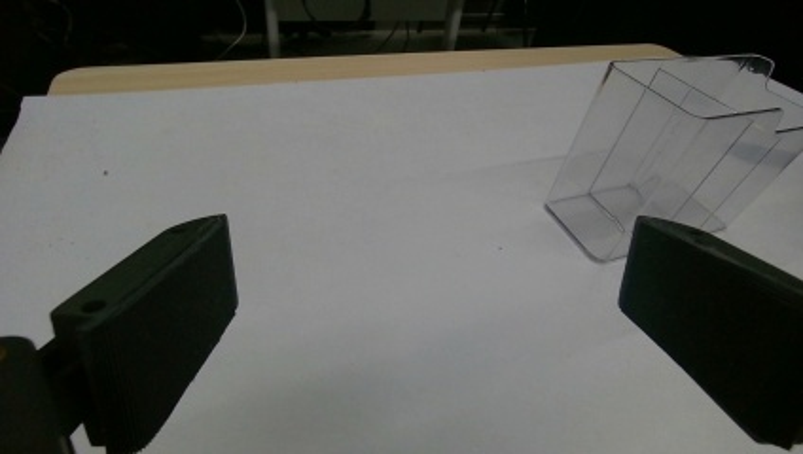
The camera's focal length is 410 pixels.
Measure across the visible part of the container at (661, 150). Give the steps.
Physical size ~ 16.2 cm
Edge pixels: (575, 238), (757, 56)
Size in pixels = sqrt((757 - 575)**2 + (238 - 56)**2) = 257 px
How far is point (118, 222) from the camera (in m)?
0.23
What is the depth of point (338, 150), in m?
0.30
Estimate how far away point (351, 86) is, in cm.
38.1
